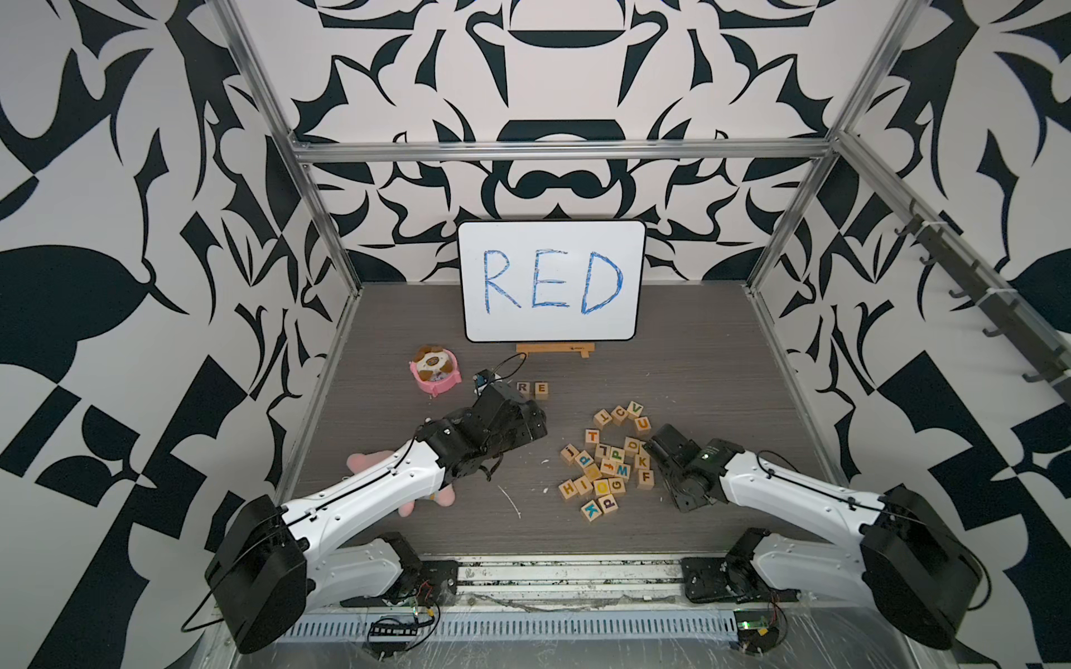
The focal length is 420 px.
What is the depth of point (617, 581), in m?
0.77
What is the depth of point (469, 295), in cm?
97.8
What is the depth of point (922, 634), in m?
0.43
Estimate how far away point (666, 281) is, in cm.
126.6
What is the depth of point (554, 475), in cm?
88.0
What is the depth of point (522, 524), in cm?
82.6
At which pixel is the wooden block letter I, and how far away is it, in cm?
(583, 485), 84.2 cm
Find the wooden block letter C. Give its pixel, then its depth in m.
(620, 414), 0.938 m
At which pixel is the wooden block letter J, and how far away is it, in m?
(570, 452), 0.886 m
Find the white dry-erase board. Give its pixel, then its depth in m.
(521, 280), 0.971 m
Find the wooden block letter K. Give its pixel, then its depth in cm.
(592, 510), 81.1 cm
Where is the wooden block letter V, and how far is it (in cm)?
(634, 410), 94.8 cm
